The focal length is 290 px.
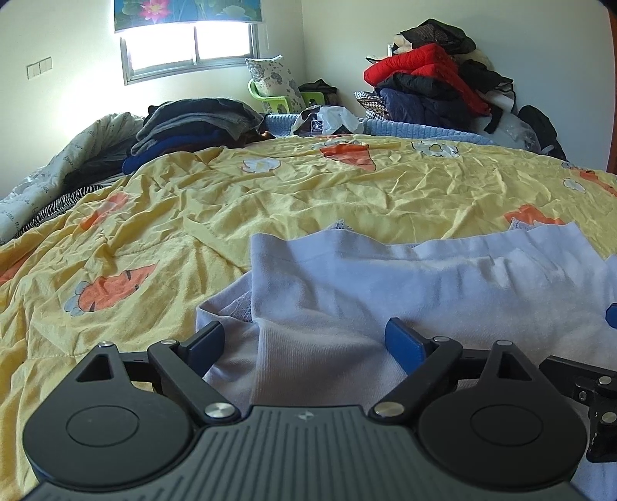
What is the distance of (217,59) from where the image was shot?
5.796 ft

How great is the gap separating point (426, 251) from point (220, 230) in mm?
177

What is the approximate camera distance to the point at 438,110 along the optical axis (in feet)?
3.82

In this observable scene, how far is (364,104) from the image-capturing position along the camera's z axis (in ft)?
4.54

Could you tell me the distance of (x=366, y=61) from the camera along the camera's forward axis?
1.93 meters

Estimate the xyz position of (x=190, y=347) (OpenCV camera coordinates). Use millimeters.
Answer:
(-46, 36, 104)

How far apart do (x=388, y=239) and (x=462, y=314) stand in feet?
0.32

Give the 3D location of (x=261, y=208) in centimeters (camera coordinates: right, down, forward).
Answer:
(-4.6, -4.9, 29.2)

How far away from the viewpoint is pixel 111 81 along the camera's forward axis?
1.28 metres

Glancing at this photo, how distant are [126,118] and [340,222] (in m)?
1.01

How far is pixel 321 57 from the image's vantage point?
2205mm

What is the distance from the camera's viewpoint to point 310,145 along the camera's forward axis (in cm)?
54.4

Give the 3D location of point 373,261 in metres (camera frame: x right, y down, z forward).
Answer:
(0.044, 0.003, 0.186)

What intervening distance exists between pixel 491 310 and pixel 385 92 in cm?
150.5

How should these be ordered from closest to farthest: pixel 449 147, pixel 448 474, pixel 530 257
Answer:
1. pixel 448 474
2. pixel 530 257
3. pixel 449 147

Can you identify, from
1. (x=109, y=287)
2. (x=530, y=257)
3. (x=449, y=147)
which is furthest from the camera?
(x=449, y=147)

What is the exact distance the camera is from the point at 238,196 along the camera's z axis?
0.33 m

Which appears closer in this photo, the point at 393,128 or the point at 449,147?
the point at 449,147

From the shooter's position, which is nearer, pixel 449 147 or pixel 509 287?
pixel 509 287

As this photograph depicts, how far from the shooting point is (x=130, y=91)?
55.63 inches

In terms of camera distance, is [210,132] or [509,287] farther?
[210,132]

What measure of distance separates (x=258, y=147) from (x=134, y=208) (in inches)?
11.97

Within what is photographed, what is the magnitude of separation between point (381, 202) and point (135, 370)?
277 mm
